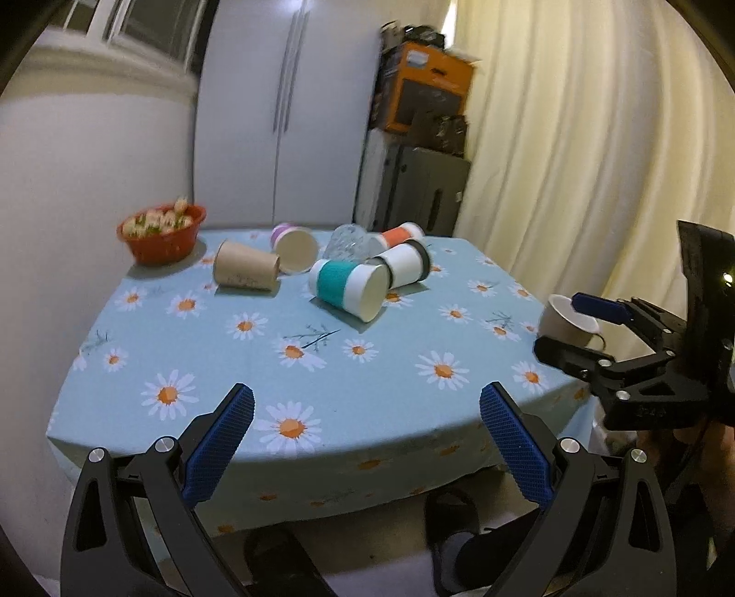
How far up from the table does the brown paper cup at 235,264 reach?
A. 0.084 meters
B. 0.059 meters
B

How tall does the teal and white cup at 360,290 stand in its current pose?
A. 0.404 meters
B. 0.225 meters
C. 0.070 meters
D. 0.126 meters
C

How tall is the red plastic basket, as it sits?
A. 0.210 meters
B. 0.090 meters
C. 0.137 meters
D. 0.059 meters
D

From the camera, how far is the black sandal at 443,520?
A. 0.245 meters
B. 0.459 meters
B

